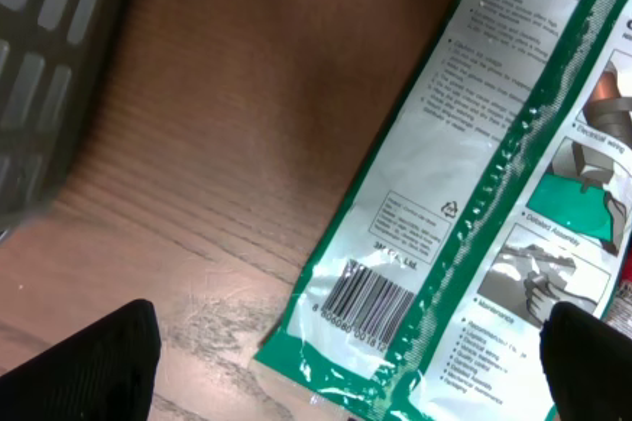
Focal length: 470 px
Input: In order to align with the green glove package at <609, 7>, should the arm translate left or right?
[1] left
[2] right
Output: [2] right
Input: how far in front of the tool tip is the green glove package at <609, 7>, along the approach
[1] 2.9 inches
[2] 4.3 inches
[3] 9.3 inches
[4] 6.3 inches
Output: [4] 6.3 inches
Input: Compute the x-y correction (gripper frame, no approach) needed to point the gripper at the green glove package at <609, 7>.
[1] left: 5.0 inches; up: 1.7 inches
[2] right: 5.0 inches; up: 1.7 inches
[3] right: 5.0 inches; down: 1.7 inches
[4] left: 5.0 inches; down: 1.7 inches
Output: [2] right: 5.0 inches; up: 1.7 inches
